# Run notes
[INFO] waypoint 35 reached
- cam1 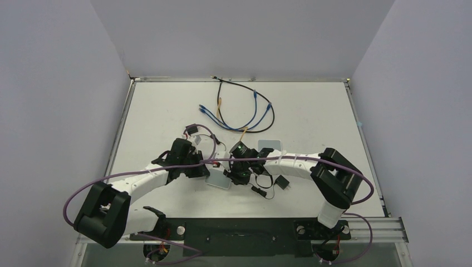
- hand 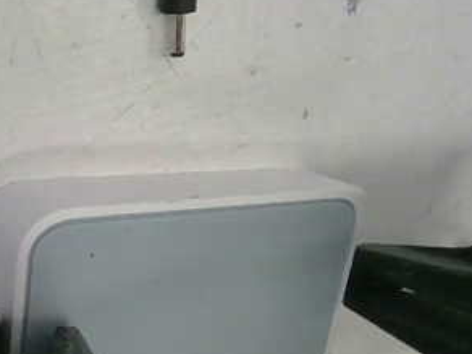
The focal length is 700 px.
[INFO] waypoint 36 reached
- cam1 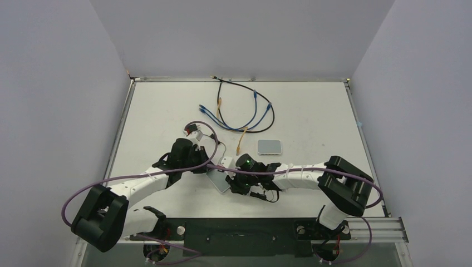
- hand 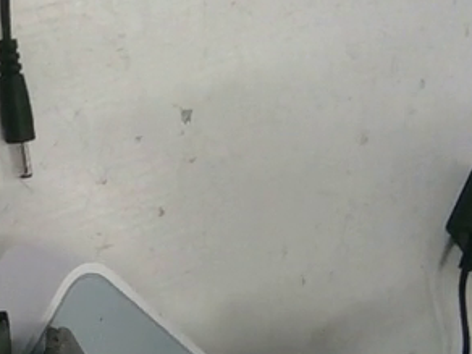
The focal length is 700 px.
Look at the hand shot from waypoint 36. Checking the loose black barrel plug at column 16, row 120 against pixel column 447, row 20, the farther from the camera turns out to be pixel column 447, row 20.
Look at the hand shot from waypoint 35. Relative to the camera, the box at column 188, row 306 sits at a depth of 0.166 metres.
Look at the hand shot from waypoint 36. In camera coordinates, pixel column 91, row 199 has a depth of 0.202 metres.
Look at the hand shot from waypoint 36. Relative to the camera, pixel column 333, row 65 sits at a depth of 0.279 metres.
